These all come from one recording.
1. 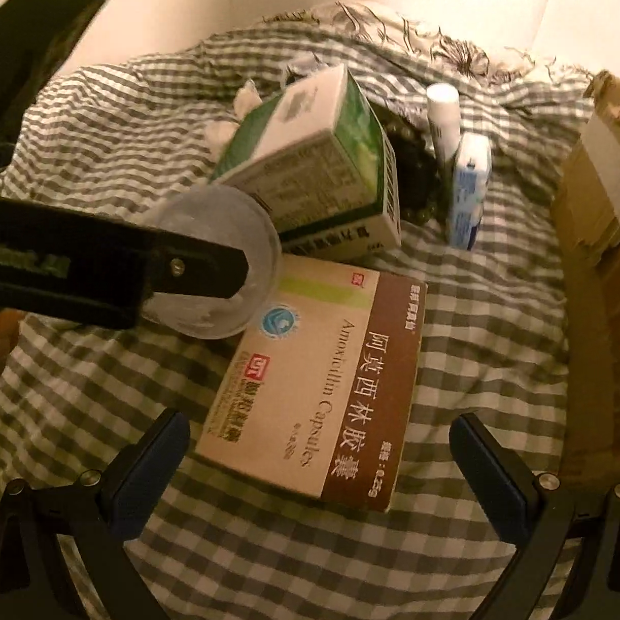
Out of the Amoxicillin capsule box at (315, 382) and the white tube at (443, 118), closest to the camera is the Amoxicillin capsule box.
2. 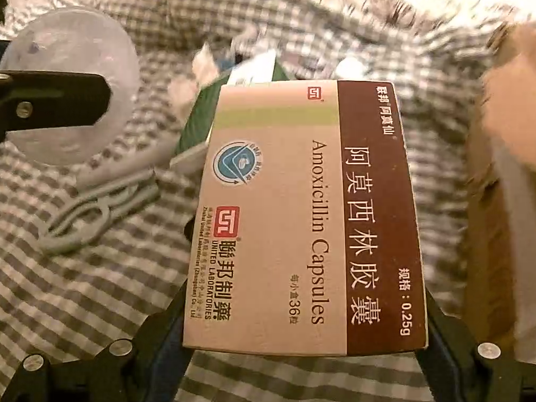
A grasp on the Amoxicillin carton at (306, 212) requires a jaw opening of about 6 centimetres.
